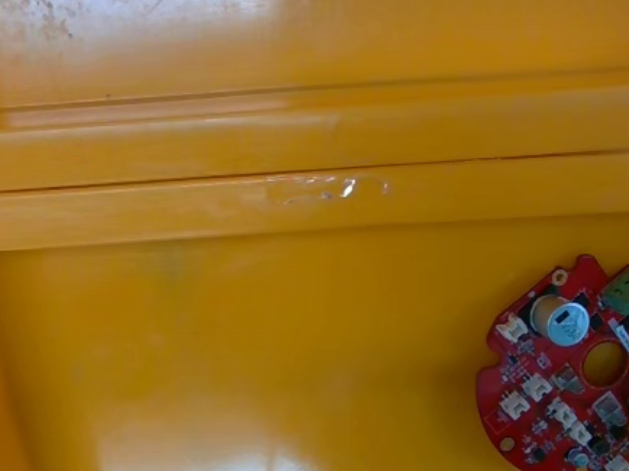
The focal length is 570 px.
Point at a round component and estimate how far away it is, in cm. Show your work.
Position in the image: (561, 322)
Endpoints: (552, 340), (566, 300)
Apparent span = √((566 - 552)² + (340 - 300)²) = 42 px
Actual span ≈ 1.5 cm
Distance from the camera = focal length × actual span / apparent span = 570 × 1.5 / 42 = 20.4 cm
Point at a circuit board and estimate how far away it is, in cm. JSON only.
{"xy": [539, 406], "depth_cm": 22.3}
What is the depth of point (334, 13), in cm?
18.8
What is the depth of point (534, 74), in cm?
19.4
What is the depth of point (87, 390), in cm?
23.5
